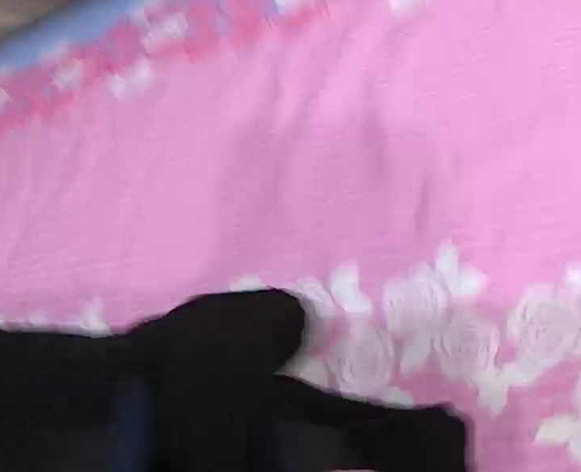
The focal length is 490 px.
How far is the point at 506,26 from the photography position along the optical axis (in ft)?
0.749

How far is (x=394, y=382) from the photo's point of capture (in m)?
0.149

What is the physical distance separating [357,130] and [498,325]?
108 mm

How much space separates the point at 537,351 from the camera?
0.138m

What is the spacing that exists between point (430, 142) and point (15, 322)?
0.213 m

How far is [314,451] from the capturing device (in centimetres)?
9.3

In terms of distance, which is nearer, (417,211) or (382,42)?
(417,211)

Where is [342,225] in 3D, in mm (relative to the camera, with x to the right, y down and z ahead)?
(20, -4, 190)

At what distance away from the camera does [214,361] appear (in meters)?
0.151

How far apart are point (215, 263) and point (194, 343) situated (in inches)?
1.83

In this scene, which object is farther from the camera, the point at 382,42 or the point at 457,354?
the point at 382,42

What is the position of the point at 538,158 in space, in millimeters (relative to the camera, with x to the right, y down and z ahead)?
(100, -31, 178)

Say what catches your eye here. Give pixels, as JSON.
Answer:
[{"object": "pants", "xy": [52, 388]}]

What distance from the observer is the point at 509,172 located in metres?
0.179

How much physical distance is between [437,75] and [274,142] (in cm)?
8.6

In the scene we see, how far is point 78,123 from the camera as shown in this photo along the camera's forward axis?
31.1 centimetres

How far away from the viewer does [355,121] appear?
22.0 cm

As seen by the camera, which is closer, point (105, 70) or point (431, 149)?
point (431, 149)
